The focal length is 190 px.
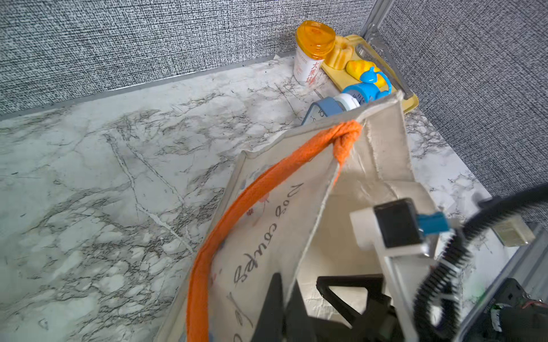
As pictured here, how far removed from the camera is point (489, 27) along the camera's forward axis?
45.2 cm

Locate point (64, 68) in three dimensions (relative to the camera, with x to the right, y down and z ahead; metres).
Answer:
(-0.399, -0.183, 0.354)

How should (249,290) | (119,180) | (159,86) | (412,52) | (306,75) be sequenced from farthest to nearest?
(412,52) → (306,75) → (159,86) → (119,180) → (249,290)

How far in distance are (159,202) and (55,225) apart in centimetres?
14.3

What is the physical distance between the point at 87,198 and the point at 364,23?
2.897 feet

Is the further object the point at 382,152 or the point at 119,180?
the point at 119,180

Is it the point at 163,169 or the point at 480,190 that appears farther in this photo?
the point at 480,190

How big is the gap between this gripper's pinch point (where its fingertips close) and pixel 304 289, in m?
0.216

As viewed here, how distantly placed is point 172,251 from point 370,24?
0.857m

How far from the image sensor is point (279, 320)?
67mm

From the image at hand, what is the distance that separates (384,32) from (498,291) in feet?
2.395

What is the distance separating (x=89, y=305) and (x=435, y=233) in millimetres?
418

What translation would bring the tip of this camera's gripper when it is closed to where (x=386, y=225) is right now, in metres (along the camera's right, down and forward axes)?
(0.068, -0.020, 0.028)

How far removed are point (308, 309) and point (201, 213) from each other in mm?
226

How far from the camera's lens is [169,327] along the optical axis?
0.906 ft

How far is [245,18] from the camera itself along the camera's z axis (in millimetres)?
451

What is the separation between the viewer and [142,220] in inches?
12.62

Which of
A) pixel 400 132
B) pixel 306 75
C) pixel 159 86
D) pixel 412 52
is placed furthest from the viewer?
pixel 412 52

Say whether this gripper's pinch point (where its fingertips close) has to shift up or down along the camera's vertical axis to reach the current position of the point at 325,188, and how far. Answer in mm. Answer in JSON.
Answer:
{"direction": "up", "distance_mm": 44}

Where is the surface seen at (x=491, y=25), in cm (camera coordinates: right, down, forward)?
(49.2, -32.8, 44.8)

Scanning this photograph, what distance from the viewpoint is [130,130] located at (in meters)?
0.372

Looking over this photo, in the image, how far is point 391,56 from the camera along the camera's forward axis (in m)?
0.645

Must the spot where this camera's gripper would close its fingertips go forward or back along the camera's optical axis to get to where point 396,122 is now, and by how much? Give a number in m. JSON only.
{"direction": "forward", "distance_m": 0.069}

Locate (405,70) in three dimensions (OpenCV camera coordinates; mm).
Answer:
(413, -324, 636)

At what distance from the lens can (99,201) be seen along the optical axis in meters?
0.318

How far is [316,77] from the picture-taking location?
52.8 cm

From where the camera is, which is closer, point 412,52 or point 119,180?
point 119,180
